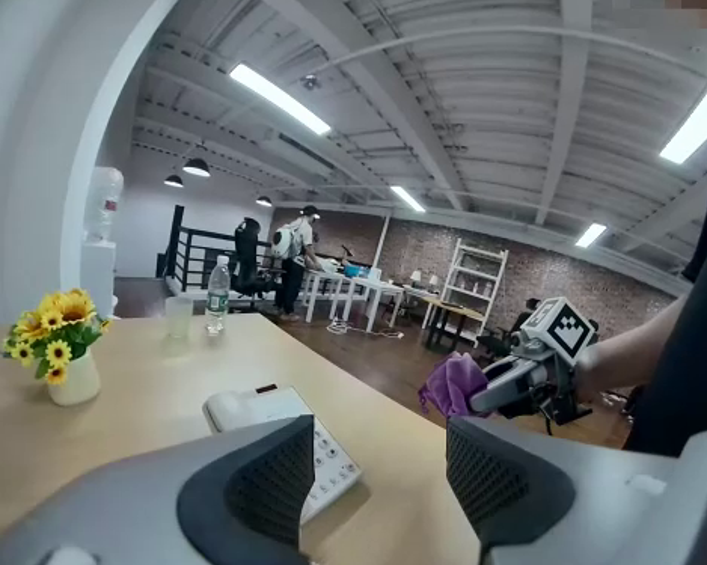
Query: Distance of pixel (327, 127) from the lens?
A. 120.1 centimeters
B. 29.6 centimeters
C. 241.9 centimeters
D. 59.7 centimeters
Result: C. 241.9 centimeters
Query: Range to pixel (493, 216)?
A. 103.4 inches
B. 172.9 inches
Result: B. 172.9 inches
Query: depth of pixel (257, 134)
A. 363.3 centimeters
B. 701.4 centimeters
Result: A. 363.3 centimeters
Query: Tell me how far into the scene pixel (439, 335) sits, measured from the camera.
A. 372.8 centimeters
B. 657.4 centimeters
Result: A. 372.8 centimeters
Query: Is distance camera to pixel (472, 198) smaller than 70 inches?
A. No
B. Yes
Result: A. No
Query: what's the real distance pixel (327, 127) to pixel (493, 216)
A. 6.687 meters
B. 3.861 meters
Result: B. 3.861 meters
